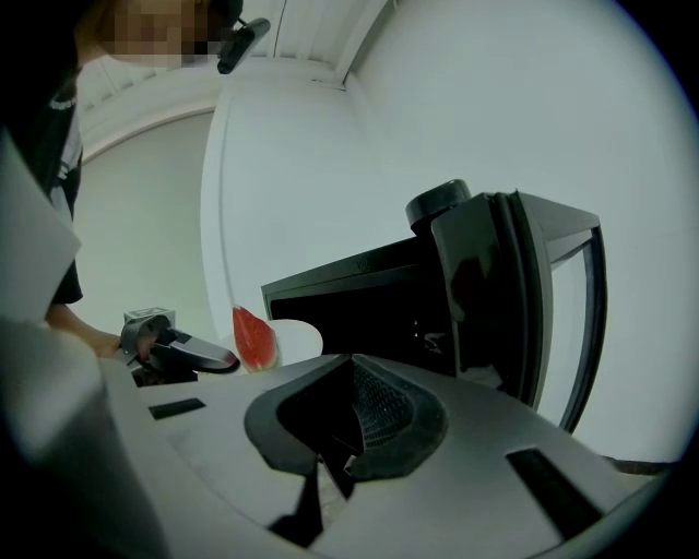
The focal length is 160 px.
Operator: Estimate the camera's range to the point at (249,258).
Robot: 59 centimeters
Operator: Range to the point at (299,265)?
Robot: 66 centimeters
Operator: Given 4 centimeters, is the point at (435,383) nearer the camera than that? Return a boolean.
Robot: false
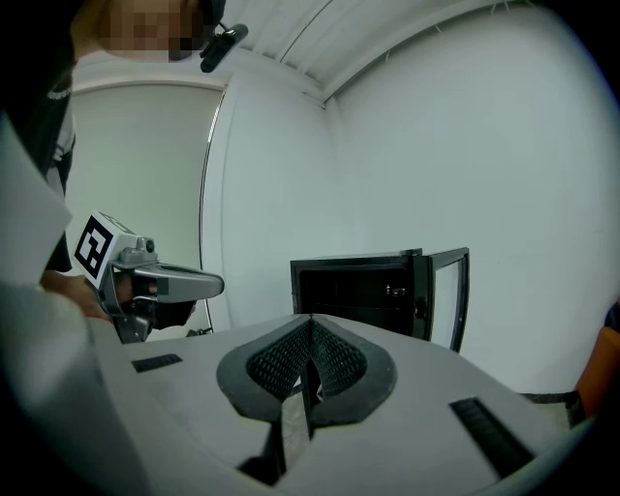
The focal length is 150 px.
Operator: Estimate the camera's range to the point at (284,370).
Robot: 7 centimeters
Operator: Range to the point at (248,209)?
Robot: 70 centimeters
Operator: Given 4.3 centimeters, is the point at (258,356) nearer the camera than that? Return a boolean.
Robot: false
